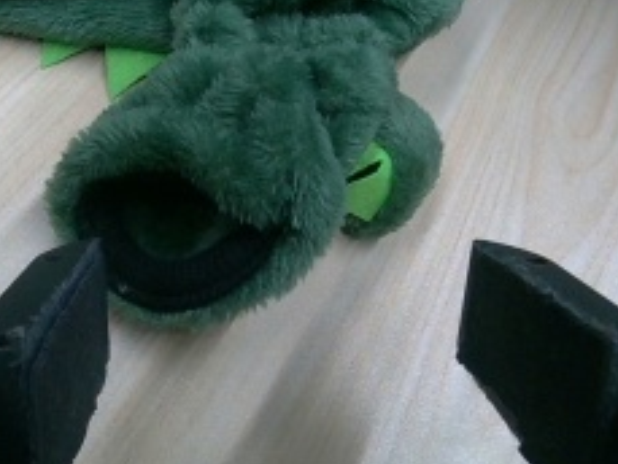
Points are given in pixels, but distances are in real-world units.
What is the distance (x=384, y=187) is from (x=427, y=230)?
0.98 inches

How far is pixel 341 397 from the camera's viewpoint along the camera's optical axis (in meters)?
0.13

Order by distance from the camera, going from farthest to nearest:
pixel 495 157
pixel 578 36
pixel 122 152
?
pixel 578 36, pixel 495 157, pixel 122 152

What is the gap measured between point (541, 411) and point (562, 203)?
0.10 metres

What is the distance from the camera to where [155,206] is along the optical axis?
0.404 feet

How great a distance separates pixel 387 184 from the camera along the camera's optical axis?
13.6 cm

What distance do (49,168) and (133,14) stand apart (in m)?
0.05

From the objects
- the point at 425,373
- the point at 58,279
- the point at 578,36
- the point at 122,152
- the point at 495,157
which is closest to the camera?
the point at 58,279

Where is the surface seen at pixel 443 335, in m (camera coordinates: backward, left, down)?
(-0.141, -0.031, 0.024)

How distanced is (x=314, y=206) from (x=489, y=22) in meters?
0.12

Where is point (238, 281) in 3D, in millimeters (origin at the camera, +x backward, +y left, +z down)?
(-114, 14, 10)

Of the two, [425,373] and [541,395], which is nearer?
[541,395]

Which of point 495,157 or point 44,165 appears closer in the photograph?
point 44,165

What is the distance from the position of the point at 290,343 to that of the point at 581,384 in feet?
0.23

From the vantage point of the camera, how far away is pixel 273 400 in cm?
12.5

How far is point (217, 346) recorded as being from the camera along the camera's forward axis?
0.13 m

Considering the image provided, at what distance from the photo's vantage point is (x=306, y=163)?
0.366 ft

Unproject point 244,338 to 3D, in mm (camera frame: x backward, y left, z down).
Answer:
(-131, 15, 24)

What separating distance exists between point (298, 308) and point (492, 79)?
0.10 metres

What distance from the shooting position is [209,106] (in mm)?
116

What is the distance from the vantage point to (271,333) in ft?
0.43

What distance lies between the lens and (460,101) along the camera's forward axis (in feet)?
0.59

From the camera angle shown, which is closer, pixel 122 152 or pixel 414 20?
pixel 122 152
